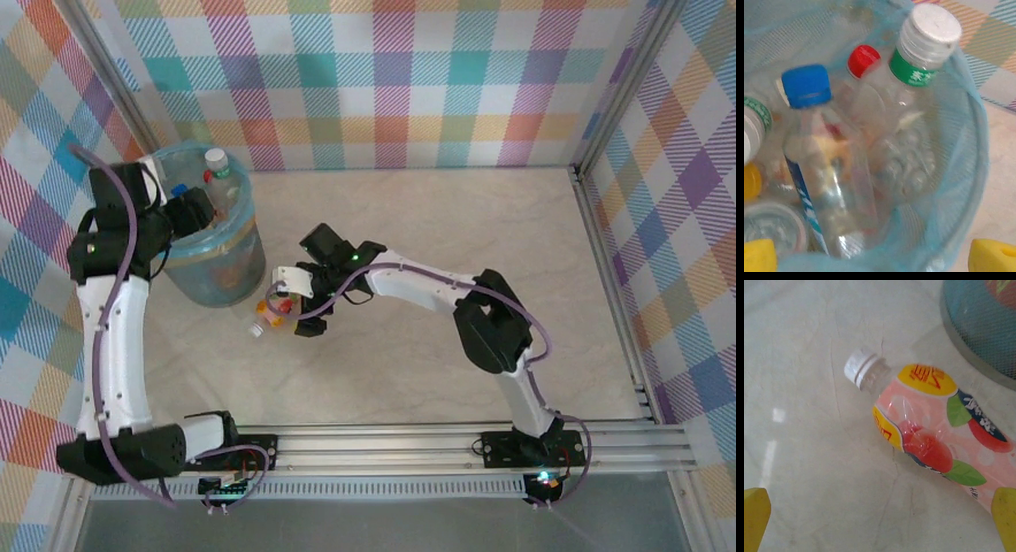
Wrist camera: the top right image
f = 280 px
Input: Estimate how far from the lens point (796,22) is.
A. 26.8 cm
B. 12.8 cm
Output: A
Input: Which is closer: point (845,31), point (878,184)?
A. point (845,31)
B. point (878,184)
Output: B
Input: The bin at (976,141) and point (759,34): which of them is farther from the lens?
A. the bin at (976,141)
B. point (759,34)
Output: B
